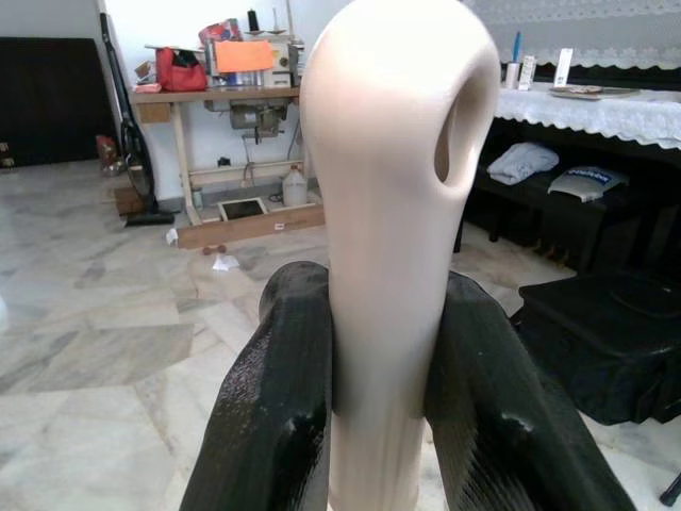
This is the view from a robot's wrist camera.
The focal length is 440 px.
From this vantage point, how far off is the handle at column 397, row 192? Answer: 6.1 centimeters.
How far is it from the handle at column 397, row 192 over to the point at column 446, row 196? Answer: 0.8 centimeters.
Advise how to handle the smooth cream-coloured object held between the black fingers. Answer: Grip it firmly and evenly around its shaft, since its smooth surface could slip.
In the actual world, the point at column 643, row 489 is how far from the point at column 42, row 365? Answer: 164.1 centimeters.
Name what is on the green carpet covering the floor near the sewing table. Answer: There's no green carpet; the floor is pale, marble-like tile.
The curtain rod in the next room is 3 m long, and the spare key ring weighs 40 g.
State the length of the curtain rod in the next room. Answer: The curtain rod in the next room is 3 m long.
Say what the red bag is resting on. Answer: The red bag is on the wooden-topped sewing table.
